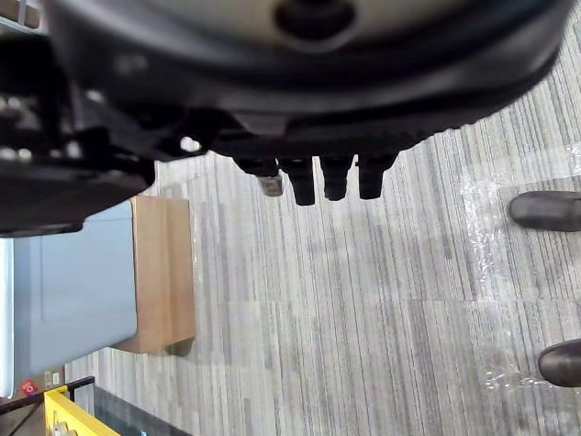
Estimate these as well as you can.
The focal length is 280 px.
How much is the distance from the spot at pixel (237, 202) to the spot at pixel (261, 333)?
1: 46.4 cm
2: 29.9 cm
1
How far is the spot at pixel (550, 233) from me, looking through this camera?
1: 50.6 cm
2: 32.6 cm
1
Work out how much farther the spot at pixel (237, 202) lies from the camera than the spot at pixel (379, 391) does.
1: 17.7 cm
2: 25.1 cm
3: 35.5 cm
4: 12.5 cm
3
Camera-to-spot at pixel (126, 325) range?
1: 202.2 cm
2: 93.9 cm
2
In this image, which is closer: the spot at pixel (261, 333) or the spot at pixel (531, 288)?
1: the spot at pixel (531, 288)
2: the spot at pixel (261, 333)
1
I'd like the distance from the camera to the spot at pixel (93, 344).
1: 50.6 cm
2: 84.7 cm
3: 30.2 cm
2
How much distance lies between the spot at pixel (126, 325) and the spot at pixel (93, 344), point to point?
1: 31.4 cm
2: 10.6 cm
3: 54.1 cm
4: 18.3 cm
2
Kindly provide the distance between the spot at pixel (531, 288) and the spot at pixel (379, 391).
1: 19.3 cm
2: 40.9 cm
2
